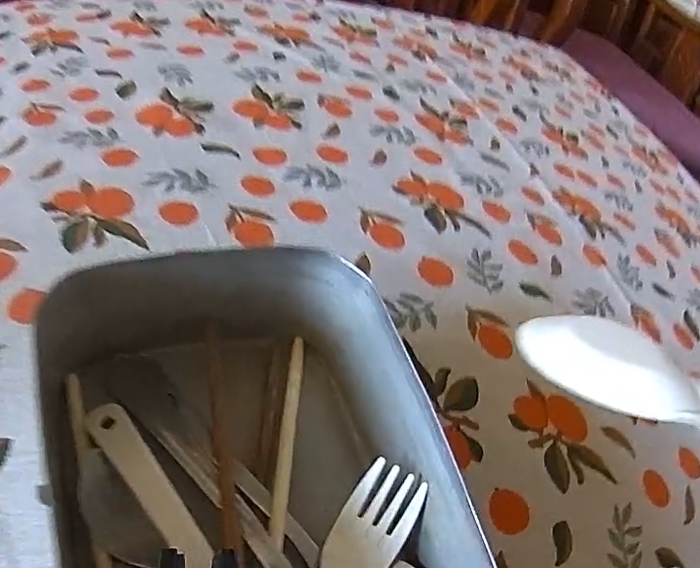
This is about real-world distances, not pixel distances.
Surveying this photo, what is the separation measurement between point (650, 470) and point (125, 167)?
1.091 ft

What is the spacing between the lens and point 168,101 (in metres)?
0.39

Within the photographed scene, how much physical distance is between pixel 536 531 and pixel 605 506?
1.85 inches

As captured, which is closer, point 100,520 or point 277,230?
point 100,520

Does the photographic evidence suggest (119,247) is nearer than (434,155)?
Yes

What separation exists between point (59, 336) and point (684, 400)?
7.88 inches

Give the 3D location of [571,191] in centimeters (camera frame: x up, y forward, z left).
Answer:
(8.0, 45.8, -18.0)

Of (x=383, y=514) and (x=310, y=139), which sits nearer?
(x=383, y=514)

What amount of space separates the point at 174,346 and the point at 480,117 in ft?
1.20

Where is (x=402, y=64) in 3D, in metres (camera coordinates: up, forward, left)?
(0.206, 0.537, -0.057)

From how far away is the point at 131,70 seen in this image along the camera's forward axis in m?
0.41

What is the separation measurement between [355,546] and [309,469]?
0.04 metres

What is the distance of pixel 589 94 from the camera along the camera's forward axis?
66.6 centimetres

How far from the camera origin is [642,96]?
108.9 centimetres

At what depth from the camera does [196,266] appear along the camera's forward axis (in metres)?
0.21

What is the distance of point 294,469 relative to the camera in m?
0.22

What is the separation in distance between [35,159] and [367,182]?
20.0cm

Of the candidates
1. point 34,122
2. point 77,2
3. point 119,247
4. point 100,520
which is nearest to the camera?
point 100,520

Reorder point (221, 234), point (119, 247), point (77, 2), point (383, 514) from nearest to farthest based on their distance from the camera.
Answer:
point (383, 514) < point (119, 247) < point (221, 234) < point (77, 2)

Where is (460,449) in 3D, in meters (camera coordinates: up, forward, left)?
(-0.069, 0.252, -0.050)

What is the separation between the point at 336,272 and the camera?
0.761 feet

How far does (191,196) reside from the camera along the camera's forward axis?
319 millimetres

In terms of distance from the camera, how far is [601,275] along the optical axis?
0.39 metres
